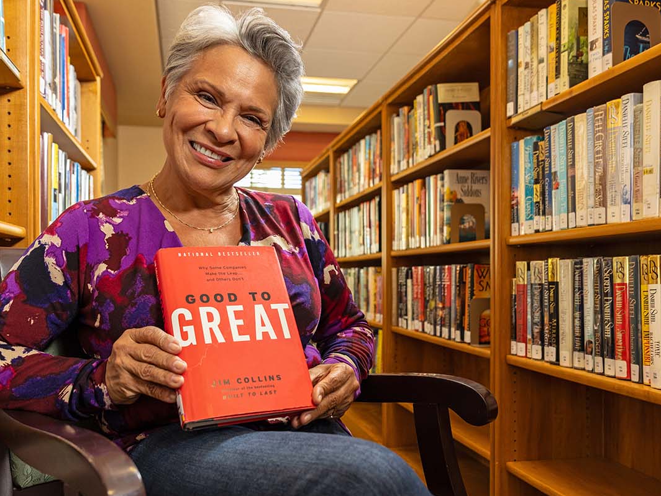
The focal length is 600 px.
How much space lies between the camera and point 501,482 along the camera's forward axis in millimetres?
1858

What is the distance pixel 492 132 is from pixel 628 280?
0.72m

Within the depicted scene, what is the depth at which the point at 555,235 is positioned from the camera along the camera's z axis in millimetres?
1683

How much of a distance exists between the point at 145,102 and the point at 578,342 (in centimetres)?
498

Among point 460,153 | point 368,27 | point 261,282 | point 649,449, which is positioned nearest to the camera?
point 261,282

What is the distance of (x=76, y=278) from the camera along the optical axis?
3.28 feet

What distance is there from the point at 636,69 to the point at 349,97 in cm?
475

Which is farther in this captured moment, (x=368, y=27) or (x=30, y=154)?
(x=368, y=27)

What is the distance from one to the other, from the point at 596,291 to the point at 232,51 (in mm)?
1083

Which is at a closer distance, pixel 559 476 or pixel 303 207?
pixel 303 207

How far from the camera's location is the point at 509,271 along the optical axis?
191 cm

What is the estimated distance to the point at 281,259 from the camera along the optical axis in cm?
118

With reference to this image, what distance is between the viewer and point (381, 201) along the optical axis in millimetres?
3236

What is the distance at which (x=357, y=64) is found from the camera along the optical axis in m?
4.97

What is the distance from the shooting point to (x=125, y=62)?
4503 mm

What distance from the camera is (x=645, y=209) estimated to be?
1392mm

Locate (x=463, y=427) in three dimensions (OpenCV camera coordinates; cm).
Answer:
(52, 71, 237)

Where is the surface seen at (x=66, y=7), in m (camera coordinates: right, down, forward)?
(-0.93, -0.85, 2.07)

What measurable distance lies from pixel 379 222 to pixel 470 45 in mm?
1245

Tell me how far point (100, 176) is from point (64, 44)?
3.46 feet

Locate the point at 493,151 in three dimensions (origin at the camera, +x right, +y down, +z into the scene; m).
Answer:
(0.53, -0.31, 1.95)

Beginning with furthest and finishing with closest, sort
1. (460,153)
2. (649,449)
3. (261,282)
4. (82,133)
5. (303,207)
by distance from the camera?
(82,133)
(460,153)
(649,449)
(303,207)
(261,282)

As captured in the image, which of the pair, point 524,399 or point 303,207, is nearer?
point 303,207
